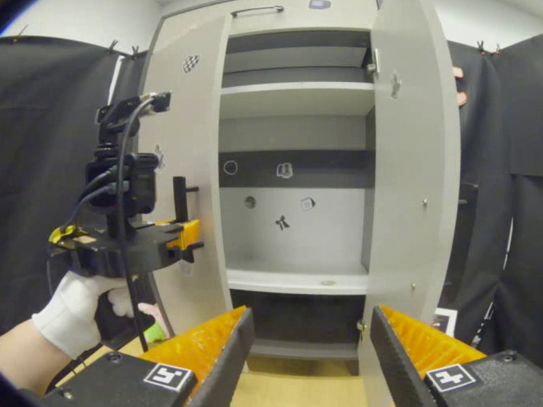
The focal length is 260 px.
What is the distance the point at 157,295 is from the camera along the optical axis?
0.55 m

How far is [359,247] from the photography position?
2.477ft

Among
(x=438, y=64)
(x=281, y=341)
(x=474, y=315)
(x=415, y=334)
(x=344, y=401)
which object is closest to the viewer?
(x=415, y=334)

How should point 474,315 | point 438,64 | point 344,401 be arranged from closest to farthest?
point 438,64 < point 344,401 < point 474,315

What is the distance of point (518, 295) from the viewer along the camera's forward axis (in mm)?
651

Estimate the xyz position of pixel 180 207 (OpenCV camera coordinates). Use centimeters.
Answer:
(-11.6, 0.5, 31.1)

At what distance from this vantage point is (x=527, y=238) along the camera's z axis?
2.089 feet

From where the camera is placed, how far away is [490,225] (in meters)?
0.79

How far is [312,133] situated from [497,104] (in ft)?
2.91

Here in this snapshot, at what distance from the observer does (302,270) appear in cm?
65.3

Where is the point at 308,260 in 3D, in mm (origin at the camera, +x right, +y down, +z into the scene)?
(118, 211, 801)

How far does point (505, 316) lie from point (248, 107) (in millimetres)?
1453

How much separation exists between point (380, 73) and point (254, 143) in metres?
0.48

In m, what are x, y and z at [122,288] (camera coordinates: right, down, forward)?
(-0.145, 0.088, 0.201)

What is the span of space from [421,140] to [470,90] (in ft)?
3.33

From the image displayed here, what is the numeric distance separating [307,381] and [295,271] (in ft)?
1.23

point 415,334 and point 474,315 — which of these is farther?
point 474,315

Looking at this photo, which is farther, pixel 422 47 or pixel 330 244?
pixel 330 244

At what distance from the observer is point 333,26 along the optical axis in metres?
0.38

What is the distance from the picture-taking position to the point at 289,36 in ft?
1.42

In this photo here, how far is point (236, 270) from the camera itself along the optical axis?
0.66m

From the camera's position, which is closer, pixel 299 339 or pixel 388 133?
pixel 388 133

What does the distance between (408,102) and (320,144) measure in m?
0.50
